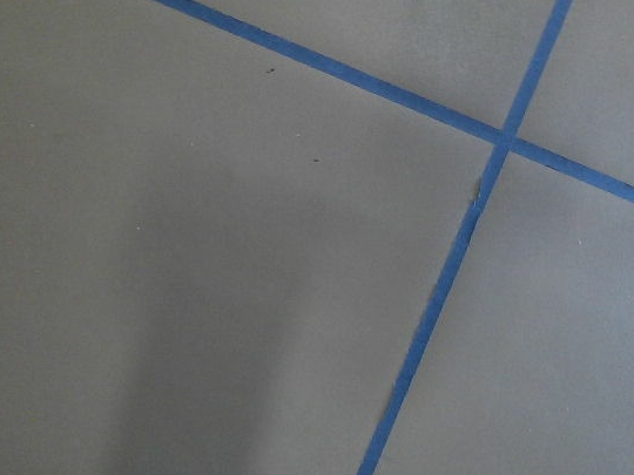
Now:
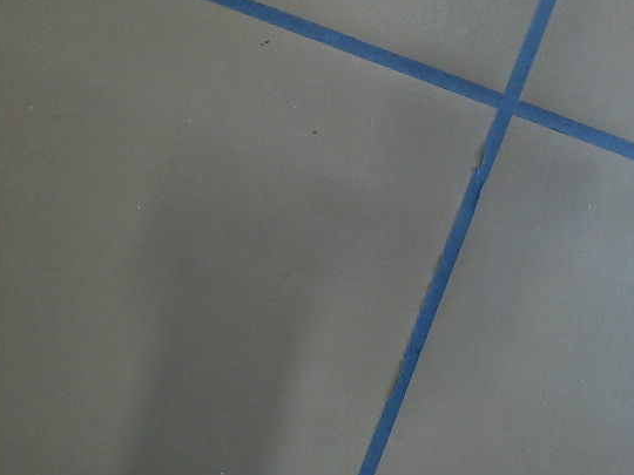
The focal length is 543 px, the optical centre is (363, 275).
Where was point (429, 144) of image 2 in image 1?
[427, 177]
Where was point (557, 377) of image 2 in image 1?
[543, 405]
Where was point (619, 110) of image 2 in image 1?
[611, 150]
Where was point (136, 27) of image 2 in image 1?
[142, 50]
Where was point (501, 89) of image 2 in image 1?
[499, 126]
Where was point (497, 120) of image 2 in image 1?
[494, 155]
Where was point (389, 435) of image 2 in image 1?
[379, 458]
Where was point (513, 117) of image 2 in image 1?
[510, 153]
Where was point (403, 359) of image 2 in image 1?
[395, 385]
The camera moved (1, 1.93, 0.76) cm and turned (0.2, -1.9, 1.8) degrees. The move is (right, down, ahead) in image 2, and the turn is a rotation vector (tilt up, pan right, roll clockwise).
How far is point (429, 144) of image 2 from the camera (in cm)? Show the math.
In image 1: (427, 177)
Lens distortion: small
Without the rotation = (427, 177) rotated by (-0.2, 1.9, -1.8) degrees = (442, 176)
Shift in y = 176 - 144 = 32 px
Pixels from centre = 176 - 275 = -99 px
Depth = (focal length * move down - pixels from centre * move ahead) / shift = (543 * 1.93 - (-99) * 0.76) / 32 = (1047.99 - (-75.24)) / 32 = 1123.23 / 32 = 35.1 cm
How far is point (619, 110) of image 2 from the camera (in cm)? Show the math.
In image 1: (611, 150)
Lens distortion: small
Without the rotation = (611, 150) rotated by (-0.2, 1.9, -1.8) degrees = (629, 142)
Shift in y = 142 - 110 = 32 px
Pixels from centre = 142 - 275 = -133 px
Depth = (focal length * move down - pixels from centre * move ahead) / shift = (543 * 1.93 - (-133) * 0.76) / 32 = (1047.99 - (-101.08)) / 32 = 1149.07 / 32 = 35.9 cm
